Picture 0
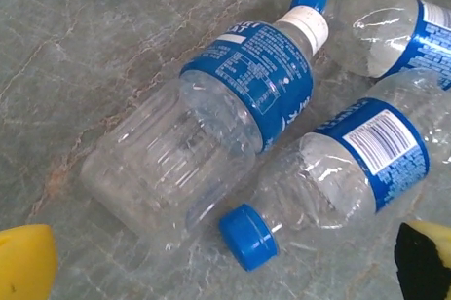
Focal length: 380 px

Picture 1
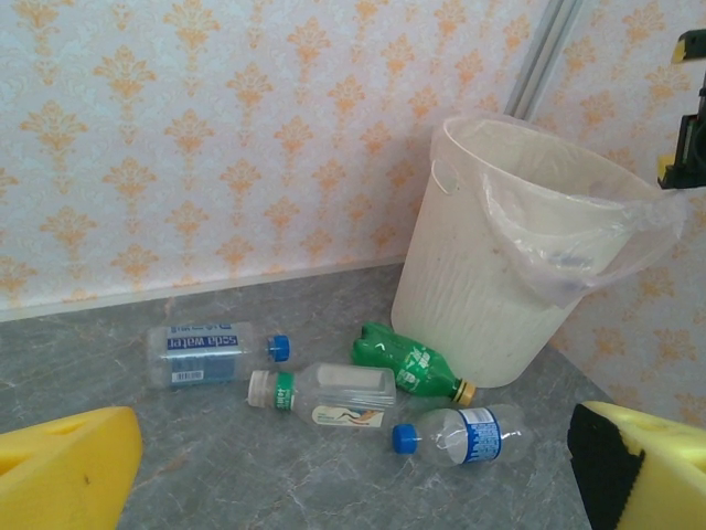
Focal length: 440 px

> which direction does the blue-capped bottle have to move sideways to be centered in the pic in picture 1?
right
